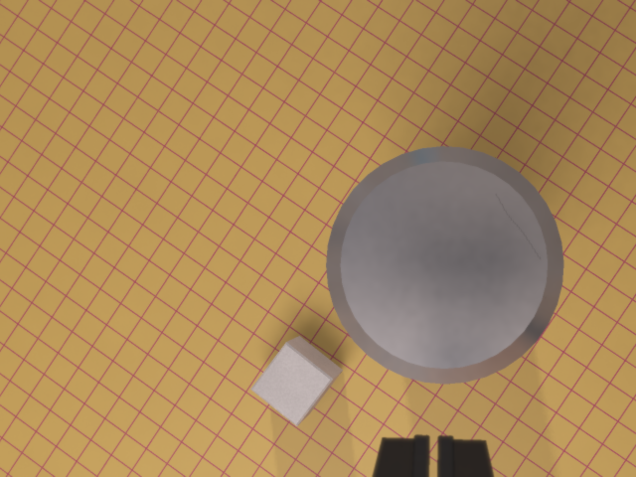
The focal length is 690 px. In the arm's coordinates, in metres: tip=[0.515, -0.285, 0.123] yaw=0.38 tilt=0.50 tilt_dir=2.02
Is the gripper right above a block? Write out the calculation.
Block: at (296, 380)
Spot straight below the gripper: (445, 383)
Gap right in the image ≈ -0.059 m
Gap up in the image ≈ -0.019 m
Image right, in the arm's axes = (cos(yaw), sin(yaw)) = (cos(0.38), sin(0.38)) = (0.929, 0.371)
Image up, in the arm's axes = (-sin(yaw), cos(yaw)) = (-0.371, 0.929)
Move = gap right * image right + gap up * image up = -0.059 * (0.929, 0.371) + (-0.019) * (-0.371, 0.929) = (-0.048, -0.040) m
Goal = tip + move = (0.515, -0.285) + (-0.048, -0.040) = (0.467, -0.325) m
Distance to move = sqrt((-0.048)^2 + (-0.040)^2) = 0.062 m
Lined up (within 0.02 m)? 0.062 >= 0.02, so no
